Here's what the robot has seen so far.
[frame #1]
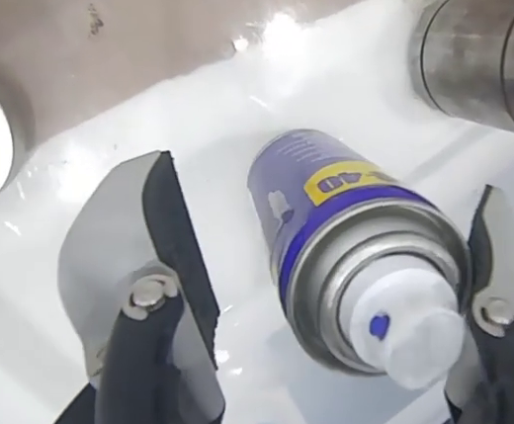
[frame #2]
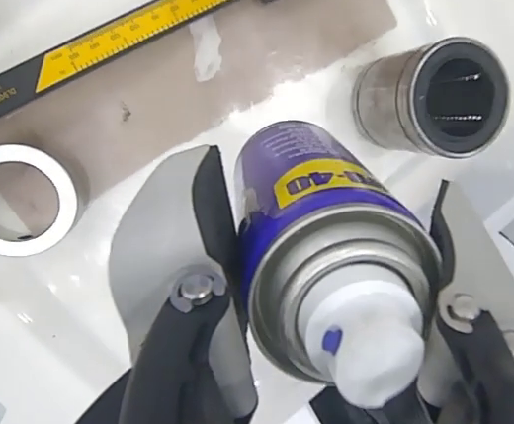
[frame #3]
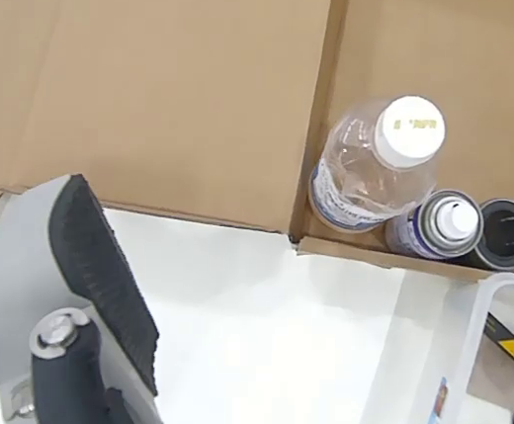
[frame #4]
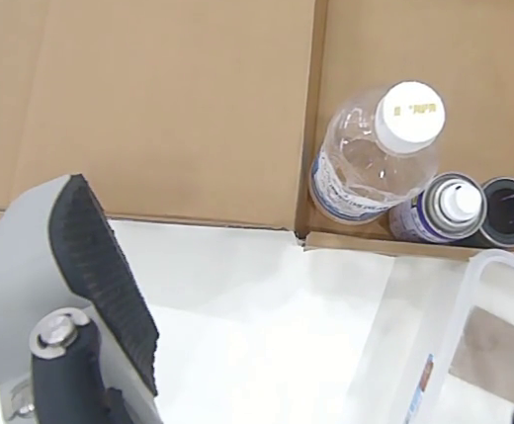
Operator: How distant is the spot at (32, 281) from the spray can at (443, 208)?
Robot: around 23.8 cm
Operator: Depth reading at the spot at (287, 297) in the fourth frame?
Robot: around 38.0 cm
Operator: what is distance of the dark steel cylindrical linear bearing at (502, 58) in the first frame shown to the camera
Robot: around 12.7 cm
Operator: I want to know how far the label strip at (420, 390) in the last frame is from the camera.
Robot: around 35.6 cm
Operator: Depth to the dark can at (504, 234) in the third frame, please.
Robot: around 31.0 cm
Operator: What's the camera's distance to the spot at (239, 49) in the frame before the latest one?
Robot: around 34.7 cm
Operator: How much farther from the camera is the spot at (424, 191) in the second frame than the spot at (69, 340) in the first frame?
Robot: 7.0 cm
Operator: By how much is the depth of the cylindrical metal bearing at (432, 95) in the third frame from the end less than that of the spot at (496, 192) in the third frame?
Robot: 17.5 cm
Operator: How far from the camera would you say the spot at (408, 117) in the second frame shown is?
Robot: around 18.8 cm
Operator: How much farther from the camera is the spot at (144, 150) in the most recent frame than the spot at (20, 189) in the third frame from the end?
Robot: 10.7 cm
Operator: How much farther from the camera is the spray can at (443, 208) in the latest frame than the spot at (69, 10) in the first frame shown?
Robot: 11.7 cm
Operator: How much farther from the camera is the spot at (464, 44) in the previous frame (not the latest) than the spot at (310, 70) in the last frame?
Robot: 6.1 cm
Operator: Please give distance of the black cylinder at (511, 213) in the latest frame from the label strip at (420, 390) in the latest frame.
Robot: around 15.6 cm
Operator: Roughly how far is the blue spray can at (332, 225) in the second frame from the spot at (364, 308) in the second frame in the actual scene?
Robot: around 2.0 cm
